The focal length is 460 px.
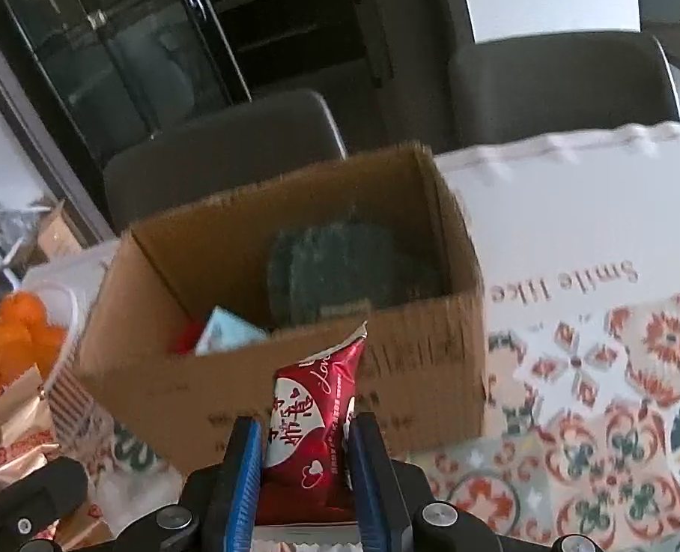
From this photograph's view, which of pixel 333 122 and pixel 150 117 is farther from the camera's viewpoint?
pixel 150 117

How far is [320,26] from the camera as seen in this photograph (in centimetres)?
285.4

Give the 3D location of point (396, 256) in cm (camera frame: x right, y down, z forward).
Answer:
(4.0, -1.4, 32.5)

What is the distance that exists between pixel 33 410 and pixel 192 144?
53.9 centimetres

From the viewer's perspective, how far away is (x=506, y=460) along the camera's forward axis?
284mm

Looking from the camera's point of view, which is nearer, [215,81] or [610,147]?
[610,147]

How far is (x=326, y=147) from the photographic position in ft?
1.952

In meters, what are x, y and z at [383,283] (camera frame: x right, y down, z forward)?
(0.029, 0.005, 0.313)

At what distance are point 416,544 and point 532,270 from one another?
1.220ft

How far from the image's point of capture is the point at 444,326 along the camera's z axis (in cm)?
20.7

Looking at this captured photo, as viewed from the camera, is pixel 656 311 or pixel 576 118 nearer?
pixel 656 311

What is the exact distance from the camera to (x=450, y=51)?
1.342 m

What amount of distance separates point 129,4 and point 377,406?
4.921 ft

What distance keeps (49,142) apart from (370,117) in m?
1.559

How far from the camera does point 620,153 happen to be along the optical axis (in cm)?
49.3

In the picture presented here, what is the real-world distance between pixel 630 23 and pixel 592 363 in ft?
4.655

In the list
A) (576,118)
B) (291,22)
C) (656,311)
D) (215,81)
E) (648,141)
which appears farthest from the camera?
(291,22)

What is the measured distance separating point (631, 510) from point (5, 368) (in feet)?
1.656

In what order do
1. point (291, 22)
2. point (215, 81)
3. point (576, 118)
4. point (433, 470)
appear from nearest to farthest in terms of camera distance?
point (433, 470) → point (576, 118) → point (215, 81) → point (291, 22)

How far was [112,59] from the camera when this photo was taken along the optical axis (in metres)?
1.311

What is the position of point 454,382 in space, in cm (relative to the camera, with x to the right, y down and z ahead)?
(6.3, 5.7, 24.0)

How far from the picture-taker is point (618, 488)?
0.241 meters

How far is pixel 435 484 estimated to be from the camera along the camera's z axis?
0.934ft
